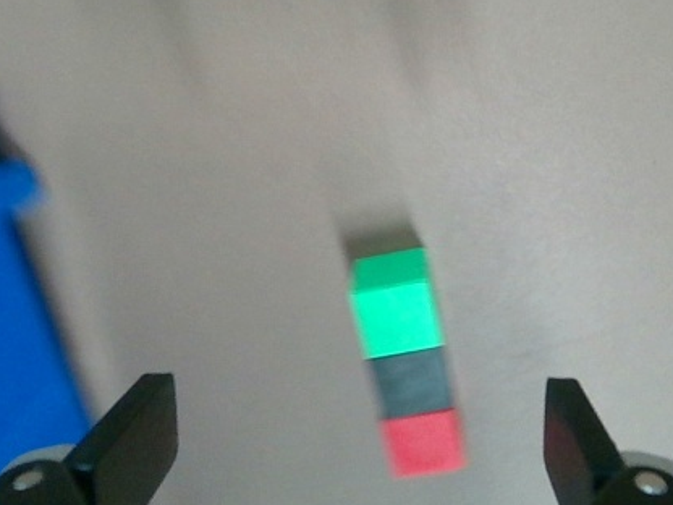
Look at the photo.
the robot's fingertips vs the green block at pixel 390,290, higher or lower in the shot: lower
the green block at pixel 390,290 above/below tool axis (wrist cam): up 6 mm
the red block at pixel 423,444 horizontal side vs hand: right
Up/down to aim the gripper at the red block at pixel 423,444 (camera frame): down
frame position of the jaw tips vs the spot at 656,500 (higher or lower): higher
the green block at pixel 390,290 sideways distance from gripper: right 6 mm
